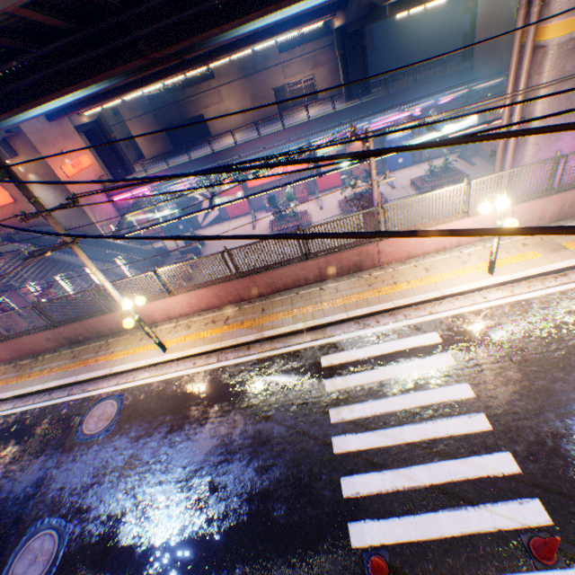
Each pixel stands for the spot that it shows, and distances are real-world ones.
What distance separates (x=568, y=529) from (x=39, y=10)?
17036mm

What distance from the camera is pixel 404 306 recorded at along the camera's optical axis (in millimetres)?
8500

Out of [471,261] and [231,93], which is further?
[231,93]

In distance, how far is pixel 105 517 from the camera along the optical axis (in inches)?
255

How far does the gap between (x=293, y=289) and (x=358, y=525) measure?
6782 millimetres

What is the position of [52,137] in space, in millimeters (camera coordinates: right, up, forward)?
(-21170, 13560, 25906)

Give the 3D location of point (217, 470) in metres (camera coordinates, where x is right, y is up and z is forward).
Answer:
(-1.59, -4.17, 6.56)

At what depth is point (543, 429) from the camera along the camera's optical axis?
214 inches

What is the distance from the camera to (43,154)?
80.5ft

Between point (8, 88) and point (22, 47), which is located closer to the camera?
point (22, 47)

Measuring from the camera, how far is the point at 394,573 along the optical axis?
15.0 ft

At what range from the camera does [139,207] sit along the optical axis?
22.9m

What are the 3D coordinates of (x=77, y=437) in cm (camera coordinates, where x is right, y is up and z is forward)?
(-612, -439, 839)

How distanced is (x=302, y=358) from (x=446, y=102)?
100 feet

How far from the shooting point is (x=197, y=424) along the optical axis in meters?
7.61

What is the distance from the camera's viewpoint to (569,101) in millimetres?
8578

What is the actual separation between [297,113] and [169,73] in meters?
21.6

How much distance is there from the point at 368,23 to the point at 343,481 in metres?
30.6

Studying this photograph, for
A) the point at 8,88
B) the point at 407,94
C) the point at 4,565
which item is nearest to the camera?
the point at 4,565

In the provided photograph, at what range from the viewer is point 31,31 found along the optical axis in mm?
9625

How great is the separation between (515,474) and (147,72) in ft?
69.9

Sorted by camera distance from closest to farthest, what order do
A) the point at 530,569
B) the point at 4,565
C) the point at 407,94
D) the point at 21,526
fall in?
the point at 530,569 → the point at 4,565 → the point at 21,526 → the point at 407,94

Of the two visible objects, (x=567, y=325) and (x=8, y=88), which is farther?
(x=8, y=88)
